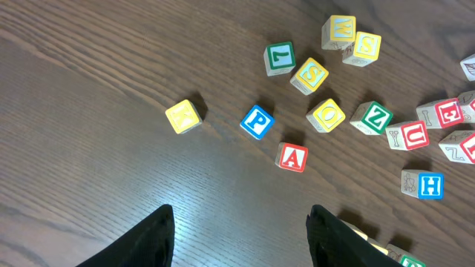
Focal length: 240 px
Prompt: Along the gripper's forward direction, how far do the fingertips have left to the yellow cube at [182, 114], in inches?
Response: It's 7.3in.

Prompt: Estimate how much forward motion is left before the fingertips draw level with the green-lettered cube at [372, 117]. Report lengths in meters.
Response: About 0.190m.

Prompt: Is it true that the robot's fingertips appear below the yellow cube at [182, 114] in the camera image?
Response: Yes.

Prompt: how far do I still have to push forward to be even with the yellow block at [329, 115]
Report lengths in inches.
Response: Roughly 7.5in.

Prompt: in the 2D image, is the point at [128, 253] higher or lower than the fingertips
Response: In the 2D image, the point at [128, 253] appears lower than the fingertips.

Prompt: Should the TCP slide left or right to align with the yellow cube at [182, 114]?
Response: Left, I think.

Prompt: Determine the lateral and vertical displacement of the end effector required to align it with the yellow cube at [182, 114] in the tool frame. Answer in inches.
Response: Move 2.6in left and 1.2in down.

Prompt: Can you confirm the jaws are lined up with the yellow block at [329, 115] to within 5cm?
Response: No

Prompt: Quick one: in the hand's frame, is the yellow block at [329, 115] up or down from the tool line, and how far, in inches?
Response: Shift 1.2in down.

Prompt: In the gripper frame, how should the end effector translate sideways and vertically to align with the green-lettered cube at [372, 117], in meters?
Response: Go 0.156m right and 0.034m down.

